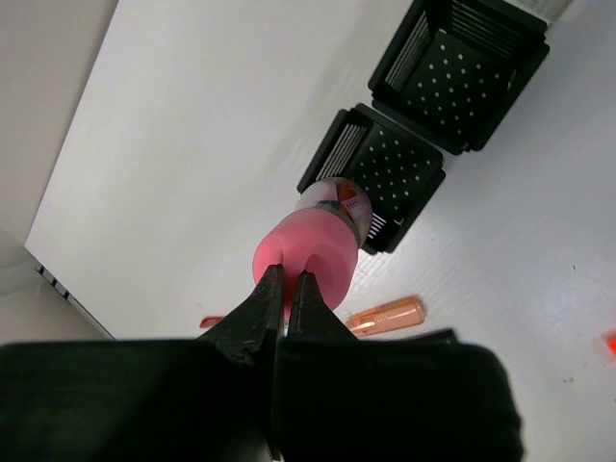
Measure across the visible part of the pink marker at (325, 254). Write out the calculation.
True span ~ 3.8 cm
Edges: (284, 218), (351, 277)
Span in the image = sqrt((351 - 284)**2 + (277 - 218)**2) = 89 px
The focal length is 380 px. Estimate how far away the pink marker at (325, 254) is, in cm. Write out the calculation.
Distance from the camera = focal length * true span / span in the image = 380 * 3.8 / 89 = 16.2 cm
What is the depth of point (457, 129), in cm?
33.1
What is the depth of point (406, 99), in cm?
34.0
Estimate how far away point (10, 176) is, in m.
0.473
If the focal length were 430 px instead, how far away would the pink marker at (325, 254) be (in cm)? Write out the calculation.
Distance from the camera = focal length * true span / span in the image = 430 * 3.8 / 89 = 18.4 cm
